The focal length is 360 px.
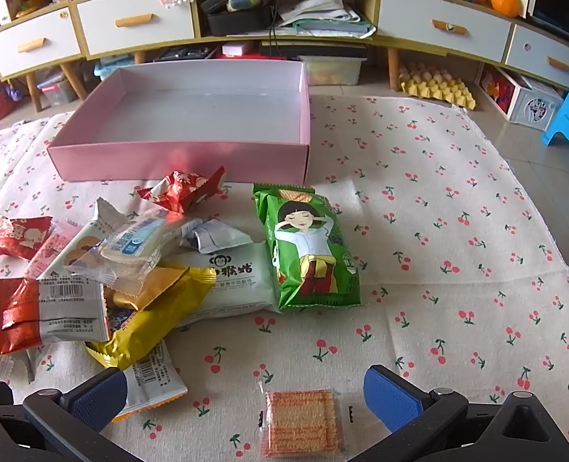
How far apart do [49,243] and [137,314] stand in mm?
112

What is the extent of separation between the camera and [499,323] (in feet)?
0.784

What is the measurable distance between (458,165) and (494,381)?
23.5 centimetres

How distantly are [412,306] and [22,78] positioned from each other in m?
1.514

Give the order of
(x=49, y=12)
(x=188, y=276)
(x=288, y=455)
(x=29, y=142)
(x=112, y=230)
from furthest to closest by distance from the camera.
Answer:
(x=49, y=12) → (x=29, y=142) → (x=112, y=230) → (x=188, y=276) → (x=288, y=455)

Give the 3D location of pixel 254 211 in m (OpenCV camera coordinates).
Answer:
(-0.025, -0.017, 0.306)

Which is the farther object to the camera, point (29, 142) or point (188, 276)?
point (29, 142)

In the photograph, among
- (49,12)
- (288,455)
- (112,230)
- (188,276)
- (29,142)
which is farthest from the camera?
(49,12)

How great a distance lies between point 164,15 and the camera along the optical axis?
0.923 meters

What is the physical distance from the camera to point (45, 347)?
0.207 m

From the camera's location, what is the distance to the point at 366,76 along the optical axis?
3.986 ft

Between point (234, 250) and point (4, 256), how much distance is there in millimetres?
221

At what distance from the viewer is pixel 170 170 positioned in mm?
317

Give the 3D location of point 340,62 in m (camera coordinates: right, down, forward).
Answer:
(0.193, -0.558, 1.103)

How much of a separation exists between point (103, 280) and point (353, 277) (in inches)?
5.93

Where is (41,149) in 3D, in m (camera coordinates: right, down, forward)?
(-0.299, -0.114, 0.377)

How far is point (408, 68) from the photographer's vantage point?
4.014 feet

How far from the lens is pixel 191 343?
222mm

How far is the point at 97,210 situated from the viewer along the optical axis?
0.242 metres

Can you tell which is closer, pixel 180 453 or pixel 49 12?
pixel 180 453

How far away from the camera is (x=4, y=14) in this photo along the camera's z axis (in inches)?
31.76

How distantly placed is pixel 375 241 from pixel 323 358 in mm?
109

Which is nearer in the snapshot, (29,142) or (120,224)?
(120,224)
